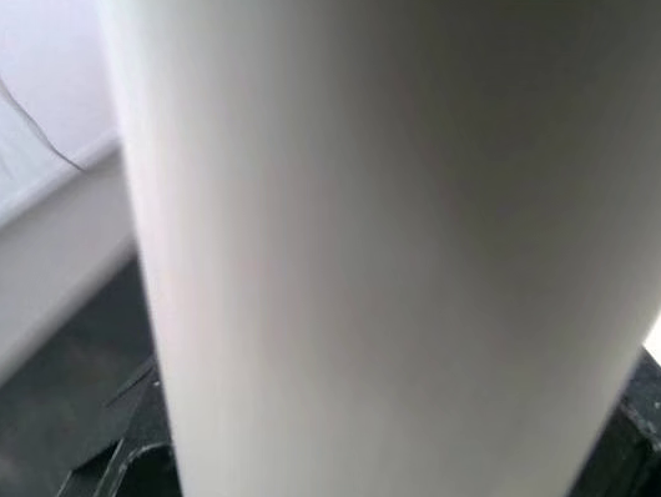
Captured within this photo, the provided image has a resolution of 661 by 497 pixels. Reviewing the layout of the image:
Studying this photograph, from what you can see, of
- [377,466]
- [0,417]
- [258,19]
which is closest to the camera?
[258,19]

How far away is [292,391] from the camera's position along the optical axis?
56 millimetres

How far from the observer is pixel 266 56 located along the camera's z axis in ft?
0.125

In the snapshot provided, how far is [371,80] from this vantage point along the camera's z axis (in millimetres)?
42

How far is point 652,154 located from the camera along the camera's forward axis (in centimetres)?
4.5

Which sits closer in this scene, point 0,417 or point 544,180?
point 544,180

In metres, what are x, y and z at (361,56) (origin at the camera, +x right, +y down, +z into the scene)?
(0.003, -0.016, 0.042)

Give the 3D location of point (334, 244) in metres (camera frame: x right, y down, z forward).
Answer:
(0.000, 0.000, 0.047)

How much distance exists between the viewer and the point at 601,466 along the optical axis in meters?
0.065

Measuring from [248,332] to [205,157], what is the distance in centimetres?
1.9

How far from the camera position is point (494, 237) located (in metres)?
0.044

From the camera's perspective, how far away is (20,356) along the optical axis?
257 millimetres

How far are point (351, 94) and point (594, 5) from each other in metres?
0.020

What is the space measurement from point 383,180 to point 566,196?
0.64 inches

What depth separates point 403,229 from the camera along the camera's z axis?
0.044 meters

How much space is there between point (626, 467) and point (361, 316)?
41 mm

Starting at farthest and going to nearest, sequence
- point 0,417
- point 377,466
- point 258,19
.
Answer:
point 0,417 → point 377,466 → point 258,19

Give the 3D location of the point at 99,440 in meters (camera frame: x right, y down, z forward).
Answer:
(-0.030, 0.025, 0.066)

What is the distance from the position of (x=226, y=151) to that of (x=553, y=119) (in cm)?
2.8

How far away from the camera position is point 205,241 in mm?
47

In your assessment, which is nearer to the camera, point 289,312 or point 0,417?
point 289,312

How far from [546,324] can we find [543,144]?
0.018 meters
